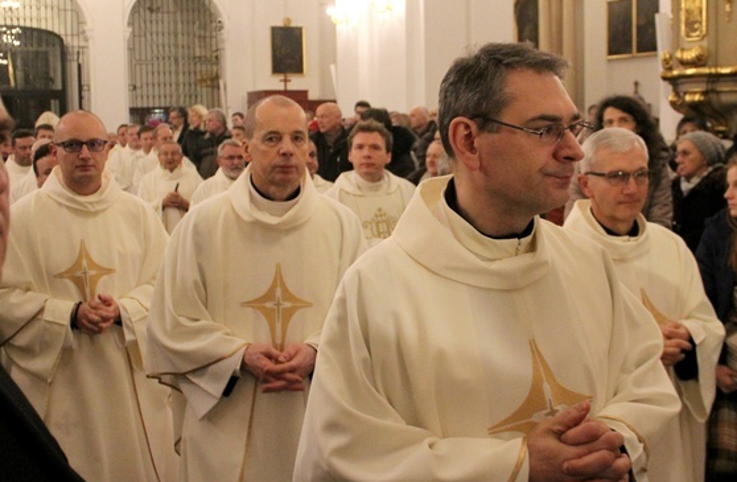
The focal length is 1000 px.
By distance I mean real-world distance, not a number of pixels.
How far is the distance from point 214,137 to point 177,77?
42.3 ft

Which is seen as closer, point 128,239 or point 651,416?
point 651,416

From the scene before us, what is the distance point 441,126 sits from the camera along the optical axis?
8.89ft

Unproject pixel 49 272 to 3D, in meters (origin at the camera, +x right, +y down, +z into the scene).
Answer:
(-1.57, 0.16, 4.95)

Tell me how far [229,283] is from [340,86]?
53.9 feet

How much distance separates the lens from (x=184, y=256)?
4.14 meters

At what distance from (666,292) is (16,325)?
2.93 metres

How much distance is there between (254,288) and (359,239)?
1.83 feet

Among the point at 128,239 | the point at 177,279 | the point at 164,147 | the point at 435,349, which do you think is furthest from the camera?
the point at 164,147

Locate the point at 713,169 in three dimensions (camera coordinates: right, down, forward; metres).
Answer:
(2.07, -0.43, 5.93)

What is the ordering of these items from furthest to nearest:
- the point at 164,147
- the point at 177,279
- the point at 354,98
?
the point at 354,98, the point at 164,147, the point at 177,279

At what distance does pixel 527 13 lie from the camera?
20.1 metres

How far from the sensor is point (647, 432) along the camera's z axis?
2.54 meters

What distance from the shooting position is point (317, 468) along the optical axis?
2.42 metres

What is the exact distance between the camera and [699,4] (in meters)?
9.11

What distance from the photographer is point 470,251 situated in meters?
2.57

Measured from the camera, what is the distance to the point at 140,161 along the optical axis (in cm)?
1502

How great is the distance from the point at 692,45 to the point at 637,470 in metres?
7.52

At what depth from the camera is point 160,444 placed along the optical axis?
17.1ft

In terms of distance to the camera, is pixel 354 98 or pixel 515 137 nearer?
pixel 515 137

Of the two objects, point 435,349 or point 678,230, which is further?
point 678,230

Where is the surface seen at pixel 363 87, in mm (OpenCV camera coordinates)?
(-83, -2792, 18168)

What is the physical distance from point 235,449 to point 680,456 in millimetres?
1745
